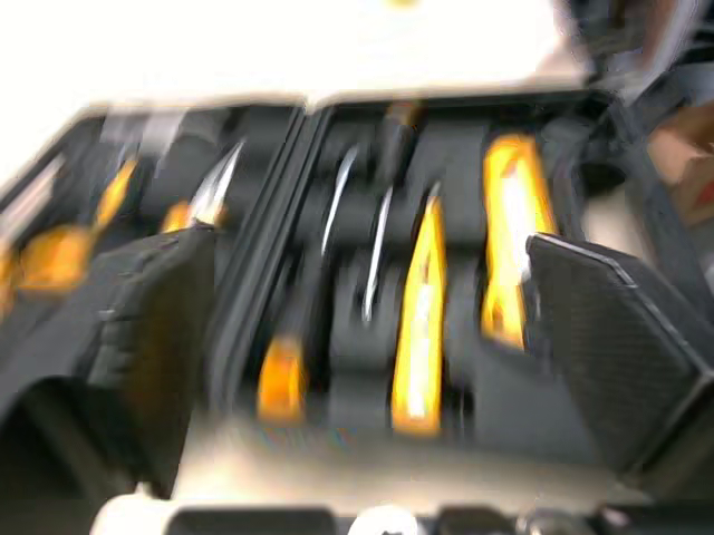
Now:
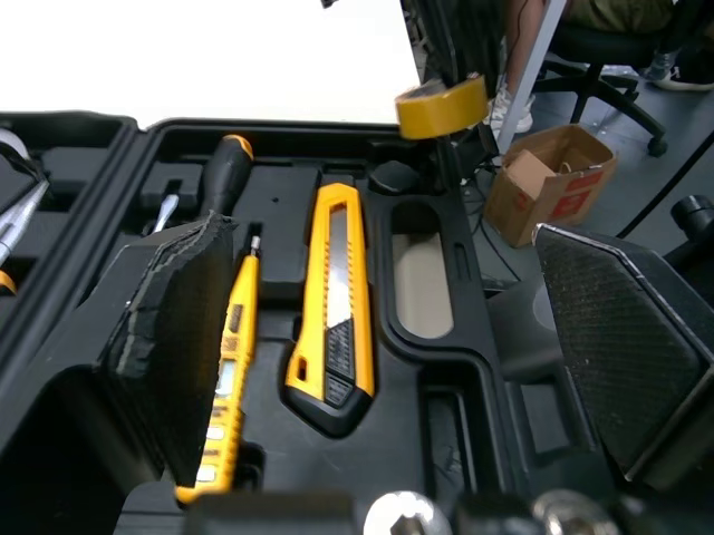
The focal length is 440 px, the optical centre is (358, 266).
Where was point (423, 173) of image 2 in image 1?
[596, 129]
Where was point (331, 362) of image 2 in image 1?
[529, 305]
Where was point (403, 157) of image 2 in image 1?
[571, 115]
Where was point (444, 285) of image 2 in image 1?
[636, 235]
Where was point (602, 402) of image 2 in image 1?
on the gripper
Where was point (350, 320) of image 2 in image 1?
hidden
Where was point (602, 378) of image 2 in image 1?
on the gripper
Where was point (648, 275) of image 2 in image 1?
on the gripper
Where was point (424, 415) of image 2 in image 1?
hidden
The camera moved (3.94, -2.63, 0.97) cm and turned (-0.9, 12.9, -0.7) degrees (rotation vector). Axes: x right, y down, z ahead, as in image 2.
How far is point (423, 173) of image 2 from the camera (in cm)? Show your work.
In image 1: (596, 129)
Lens distortion: small
Corrected for the turn = (596, 129) rotated by (0.9, -12.9, 0.7) degrees = (482, 136)
Disparity in x = 482 - 423 = 59 px
Pixels from centre = 482 - 358 = 124 px
Depth = (focal length * move right - pixels from centre * move ahead) / disparity = (440 * 3.94 - 124 * 0.97) / 59 = (1733.6 - 120.28) / 59 = 1613.32 / 59 = 27.3 cm
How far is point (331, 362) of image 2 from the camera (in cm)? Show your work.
In image 1: (529, 305)
Lens distortion: small
Corrected for the turn = (529, 305) rotated by (0.9, -12.9, 0.7) degrees = (422, 297)
Disparity in x = 422 - 331 = 91 px
Pixels from centre = 422 - 358 = 64 px
Depth = (focal length * move right - pixels from centre * move ahead) / disparity = (440 * 3.94 - 64 * 0.97) / 91 = (1733.6 - 62.08) / 91 = 1671.52 / 91 = 18.4 cm
